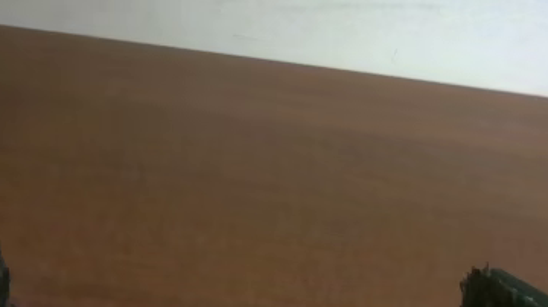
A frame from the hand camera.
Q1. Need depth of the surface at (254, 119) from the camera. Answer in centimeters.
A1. Roughly 50.2cm

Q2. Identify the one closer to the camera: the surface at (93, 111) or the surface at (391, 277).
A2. The surface at (391, 277)

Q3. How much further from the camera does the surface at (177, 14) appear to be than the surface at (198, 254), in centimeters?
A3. Roughly 26.2cm

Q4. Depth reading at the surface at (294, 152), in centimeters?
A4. Roughly 46.1cm

